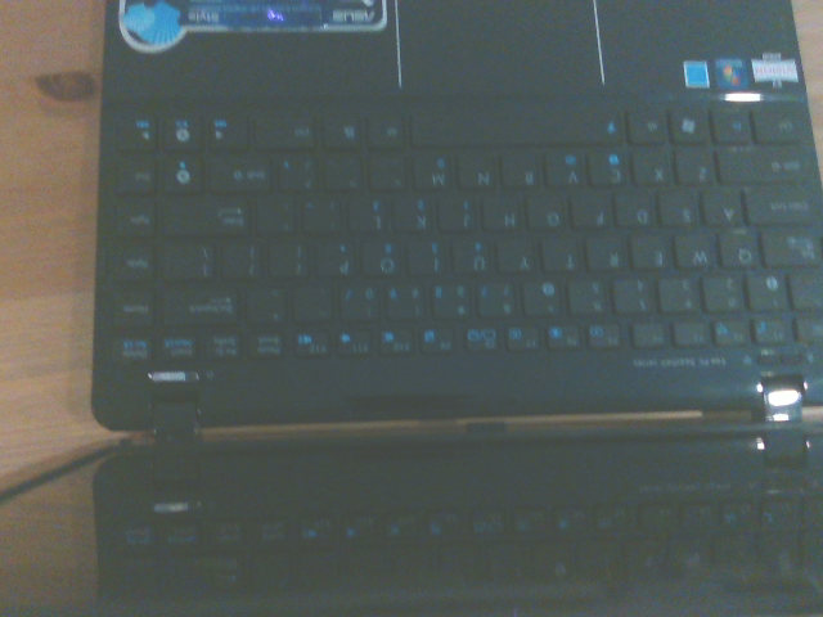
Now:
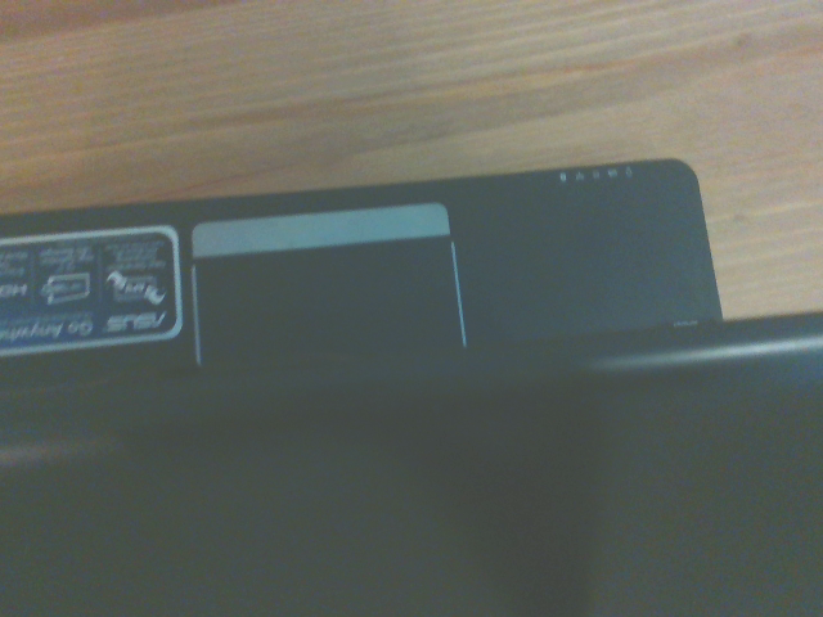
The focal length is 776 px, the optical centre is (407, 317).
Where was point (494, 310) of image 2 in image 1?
[631, 48]
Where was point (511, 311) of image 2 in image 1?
[644, 50]
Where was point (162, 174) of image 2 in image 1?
out of view
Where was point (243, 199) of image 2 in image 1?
out of view
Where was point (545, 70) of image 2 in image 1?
out of view
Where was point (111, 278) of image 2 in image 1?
out of view
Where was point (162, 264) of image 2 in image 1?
out of view
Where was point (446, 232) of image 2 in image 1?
out of view
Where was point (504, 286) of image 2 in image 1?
[640, 32]
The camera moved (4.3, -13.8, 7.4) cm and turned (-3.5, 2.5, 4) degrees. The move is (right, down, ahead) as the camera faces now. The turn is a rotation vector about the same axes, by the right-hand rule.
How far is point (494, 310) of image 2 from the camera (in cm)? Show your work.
Same point in image 1: (631, 48)
Lens distortion: small
With the camera's turn undone = (631, 48) rotated by (3.5, -2.5, -4) degrees = (579, -17)
Parallax in y = -17 − 310 = -327 px
Pixels from centre = -17 − 317 = -334 px
Depth = (focal length × move down − pixels from centre × move ahead) / parallax = (776 × (-13.8) − (-334) × 7.4) / (-327) = (-10708.8 − (-2471.6)) / (-327) = -8237.2 / (-327) = 25.2 cm
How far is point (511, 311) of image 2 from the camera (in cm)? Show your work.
Same point in image 1: (644, 50)
Lens distortion: small
With the camera's turn undone = (644, 50) rotated by (3.5, -2.5, -4) degrees = (592, -16)
Parallax in y = -16 − 311 = -327 px
Pixels from centre = -16 − 317 = -333 px
Depth = (focal length × move down − pixels from centre × move ahead) / parallax = (776 × (-13.8) − (-333) × 7.4) / (-327) = (-10708.8 − (-2464.2)) / (-327) = -8244.6 / (-327) = 25.2 cm
